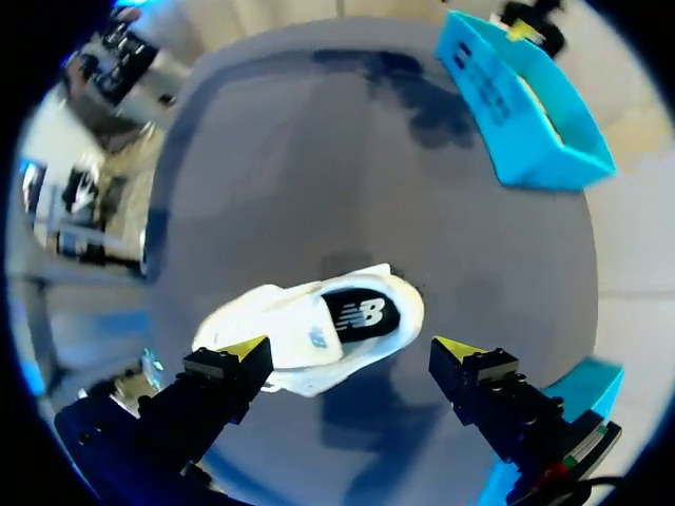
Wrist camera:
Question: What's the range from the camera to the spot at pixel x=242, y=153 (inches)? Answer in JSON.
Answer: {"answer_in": 11.7}

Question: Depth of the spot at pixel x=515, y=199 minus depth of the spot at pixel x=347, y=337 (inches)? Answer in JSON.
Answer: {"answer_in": 2.2}

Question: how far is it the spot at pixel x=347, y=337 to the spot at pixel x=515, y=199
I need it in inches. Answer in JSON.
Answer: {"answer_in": 13.5}

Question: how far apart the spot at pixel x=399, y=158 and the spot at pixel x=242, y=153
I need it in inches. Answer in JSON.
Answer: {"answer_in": 9.7}

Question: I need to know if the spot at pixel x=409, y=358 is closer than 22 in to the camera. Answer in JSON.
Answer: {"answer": true}

